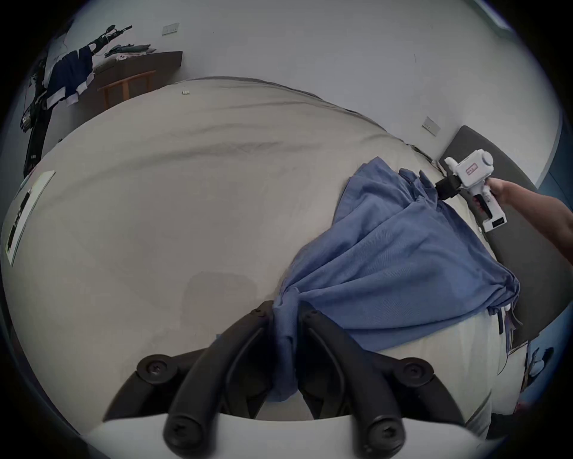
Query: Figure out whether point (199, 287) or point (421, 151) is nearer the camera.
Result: point (199, 287)
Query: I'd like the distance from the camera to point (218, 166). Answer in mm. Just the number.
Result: 182
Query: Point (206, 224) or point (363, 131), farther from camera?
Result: point (363, 131)
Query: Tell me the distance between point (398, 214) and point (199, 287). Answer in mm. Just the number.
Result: 255
